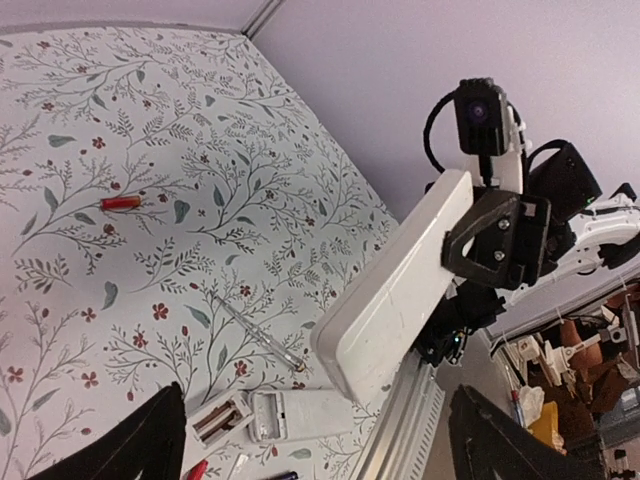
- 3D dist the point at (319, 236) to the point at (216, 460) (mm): 341
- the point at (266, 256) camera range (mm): 416
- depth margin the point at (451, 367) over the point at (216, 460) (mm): 343
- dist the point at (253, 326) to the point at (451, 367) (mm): 438
